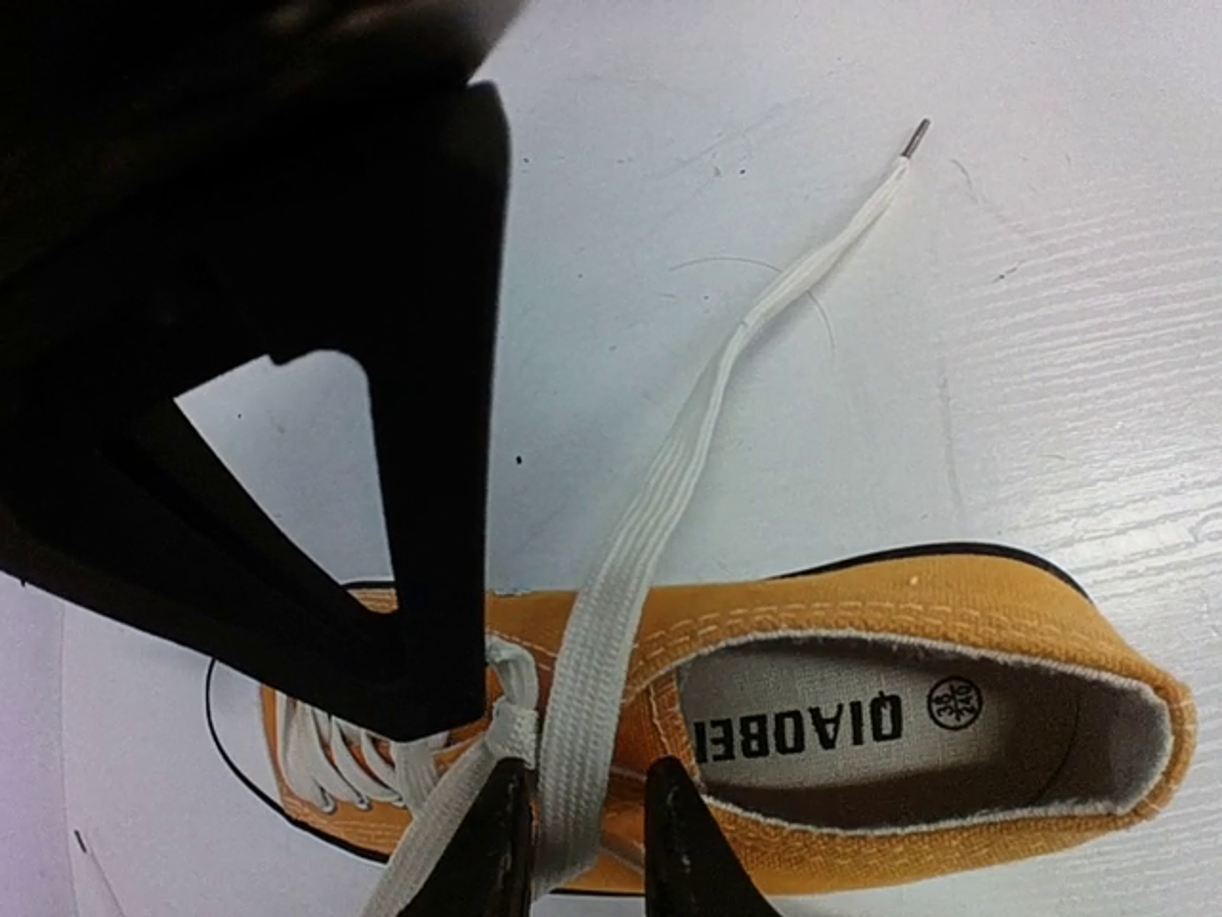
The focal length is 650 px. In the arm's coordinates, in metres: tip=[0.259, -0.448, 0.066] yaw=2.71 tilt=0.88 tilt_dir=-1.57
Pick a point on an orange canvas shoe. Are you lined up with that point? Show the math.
Orange canvas shoe: pixel (892, 717)
Spot straight below the gripper: (596, 775)
Offset right in the picture ≈ 0.044 m
Offset up in the picture ≈ 0.004 m
Picture right, in the arm's axes = (cos(yaw), sin(yaw)) = (cos(2.71), sin(2.71)) = (-0.908, 0.418)
Picture up, in the arm's axes = (-sin(yaw), cos(yaw)) = (-0.418, -0.908)
Move = offset right × picture right + offset up × picture up = 0.044 × (-0.908, 0.418) + 0.004 × (-0.418, -0.908) = (-0.042, 0.015) m
New position = tip + move = (0.259, -0.448) + (-0.042, 0.015) = (0.217, -0.433) m
Distance to move = √((-0.042)² + 0.015²) = 0.045 m
Lined up (within 0.02 m)? 0.045 ≥ 0.02, so no
